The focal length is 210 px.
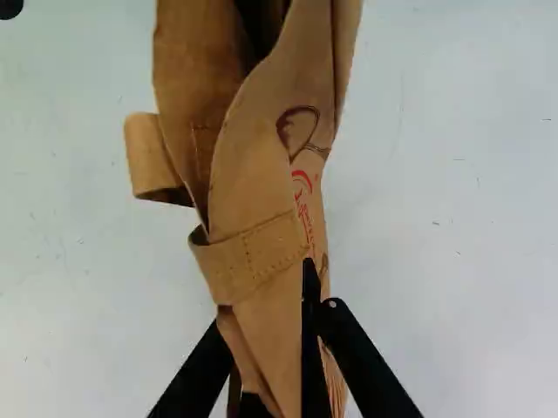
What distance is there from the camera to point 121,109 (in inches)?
15.76

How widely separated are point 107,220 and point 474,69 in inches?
34.14

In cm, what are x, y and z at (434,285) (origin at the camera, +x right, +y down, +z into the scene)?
(34.7, 16.1, 48.4)

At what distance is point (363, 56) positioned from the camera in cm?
44.4

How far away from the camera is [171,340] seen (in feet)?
1.39

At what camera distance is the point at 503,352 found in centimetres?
51.3

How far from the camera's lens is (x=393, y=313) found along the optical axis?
0.48 metres

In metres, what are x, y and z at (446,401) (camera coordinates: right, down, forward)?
(0.403, 0.463, 0.504)

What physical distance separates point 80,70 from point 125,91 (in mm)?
96

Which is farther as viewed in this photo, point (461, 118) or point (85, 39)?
point (461, 118)

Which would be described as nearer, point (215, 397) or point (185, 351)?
point (215, 397)

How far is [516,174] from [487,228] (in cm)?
15.3

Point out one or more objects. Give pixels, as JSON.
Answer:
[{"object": "brown bag", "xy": [257, 186]}]

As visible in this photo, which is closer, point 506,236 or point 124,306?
point 124,306

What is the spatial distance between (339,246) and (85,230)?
1.672 ft

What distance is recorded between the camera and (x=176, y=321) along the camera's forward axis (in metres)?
0.42

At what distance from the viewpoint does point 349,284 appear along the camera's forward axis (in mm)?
462

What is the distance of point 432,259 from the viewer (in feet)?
1.58
